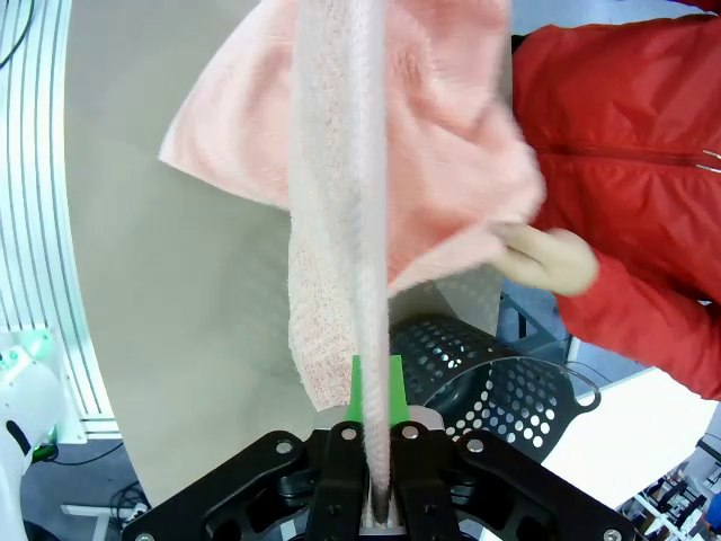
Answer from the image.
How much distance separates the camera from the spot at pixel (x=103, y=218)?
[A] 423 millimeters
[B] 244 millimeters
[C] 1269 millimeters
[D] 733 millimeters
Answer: A
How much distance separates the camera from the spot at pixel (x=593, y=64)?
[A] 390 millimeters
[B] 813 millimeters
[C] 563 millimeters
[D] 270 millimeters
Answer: A
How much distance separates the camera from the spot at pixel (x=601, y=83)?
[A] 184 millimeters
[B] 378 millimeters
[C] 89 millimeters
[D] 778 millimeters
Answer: B
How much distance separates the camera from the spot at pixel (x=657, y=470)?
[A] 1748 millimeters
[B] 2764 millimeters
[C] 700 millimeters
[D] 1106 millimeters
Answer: D
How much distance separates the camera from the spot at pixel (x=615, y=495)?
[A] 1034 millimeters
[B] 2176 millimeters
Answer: A
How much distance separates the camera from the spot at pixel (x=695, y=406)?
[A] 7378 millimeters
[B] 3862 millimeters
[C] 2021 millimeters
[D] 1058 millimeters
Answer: D
